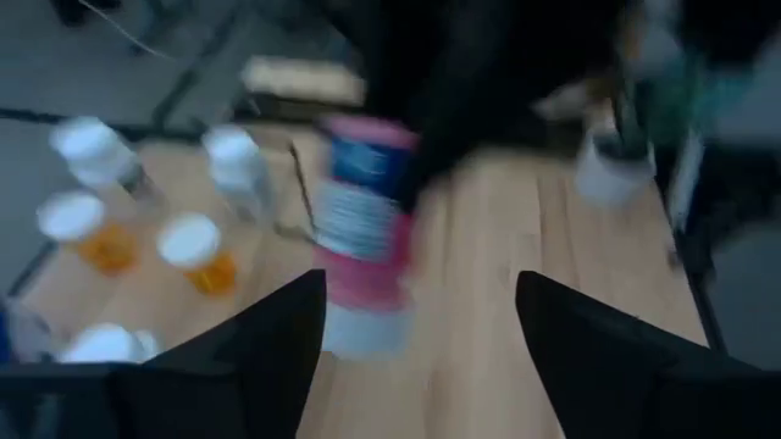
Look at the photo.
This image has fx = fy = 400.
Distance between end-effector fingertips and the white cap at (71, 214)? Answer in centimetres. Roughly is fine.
about 35 cm
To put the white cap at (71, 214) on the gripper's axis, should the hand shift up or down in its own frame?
down
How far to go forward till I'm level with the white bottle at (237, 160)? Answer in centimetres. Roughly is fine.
about 25 cm
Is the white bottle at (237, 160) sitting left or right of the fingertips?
left
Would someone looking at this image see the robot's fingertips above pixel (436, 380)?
yes
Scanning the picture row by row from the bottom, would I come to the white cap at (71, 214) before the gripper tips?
no
